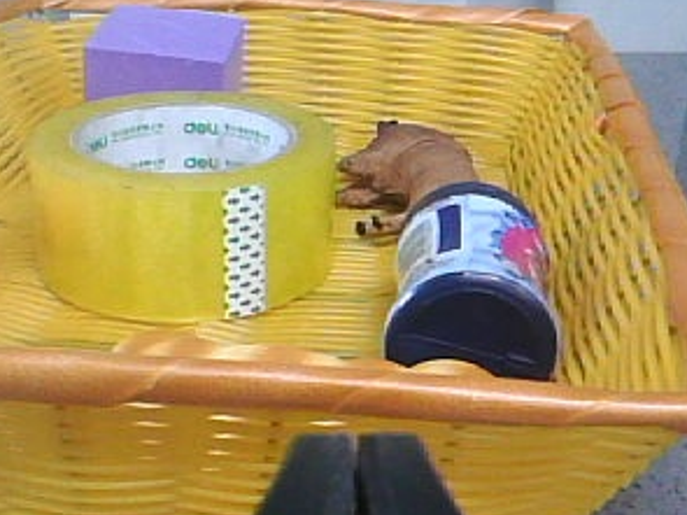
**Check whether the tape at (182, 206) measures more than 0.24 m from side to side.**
No

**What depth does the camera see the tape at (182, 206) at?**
36.7 cm

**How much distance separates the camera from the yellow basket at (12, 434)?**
23.2 cm

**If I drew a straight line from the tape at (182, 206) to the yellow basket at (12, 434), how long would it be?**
14.5 cm

